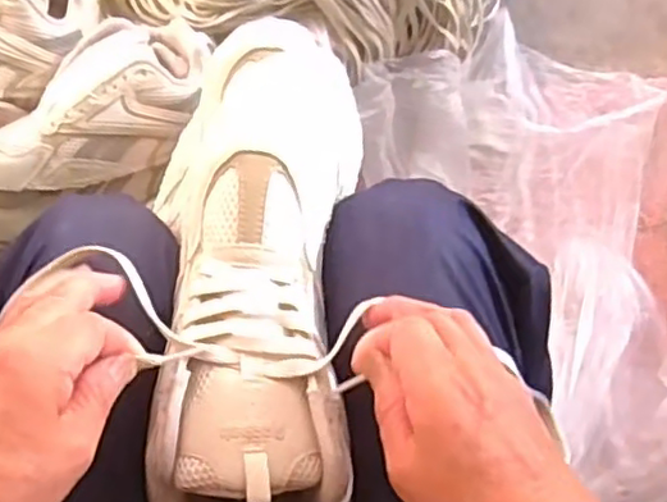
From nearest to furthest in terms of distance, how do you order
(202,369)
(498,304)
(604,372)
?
1. (202,369)
2. (498,304)
3. (604,372)

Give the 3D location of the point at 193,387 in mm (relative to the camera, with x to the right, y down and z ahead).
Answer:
(-67, 65, 352)

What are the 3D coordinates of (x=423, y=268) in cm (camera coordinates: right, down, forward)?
(4.6, 1.0, 40.3)

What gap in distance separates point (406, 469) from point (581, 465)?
21.32 inches

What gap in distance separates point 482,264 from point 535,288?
45 mm

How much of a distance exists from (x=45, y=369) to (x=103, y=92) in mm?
381

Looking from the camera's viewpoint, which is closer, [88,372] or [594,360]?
[88,372]

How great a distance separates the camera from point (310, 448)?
347 mm

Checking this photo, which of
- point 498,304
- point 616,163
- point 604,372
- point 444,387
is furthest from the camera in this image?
point 616,163

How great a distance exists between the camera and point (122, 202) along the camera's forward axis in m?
0.426

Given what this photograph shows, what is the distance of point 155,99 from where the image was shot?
0.630 metres

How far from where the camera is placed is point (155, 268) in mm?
397

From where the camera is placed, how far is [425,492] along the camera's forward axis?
0.292 meters

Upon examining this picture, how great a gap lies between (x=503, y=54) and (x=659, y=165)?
9.07 inches

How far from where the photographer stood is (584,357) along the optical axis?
2.616 ft

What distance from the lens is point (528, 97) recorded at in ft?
3.074

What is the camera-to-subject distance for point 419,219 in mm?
412

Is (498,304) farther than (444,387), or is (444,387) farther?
(498,304)

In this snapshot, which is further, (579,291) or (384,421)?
(579,291)

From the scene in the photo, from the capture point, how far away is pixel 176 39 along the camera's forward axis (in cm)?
68.7

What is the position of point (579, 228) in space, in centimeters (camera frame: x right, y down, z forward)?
(28.1, -2.4, 91.0)

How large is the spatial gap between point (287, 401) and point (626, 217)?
2.266 feet

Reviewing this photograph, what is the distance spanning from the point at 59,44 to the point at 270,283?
400 mm
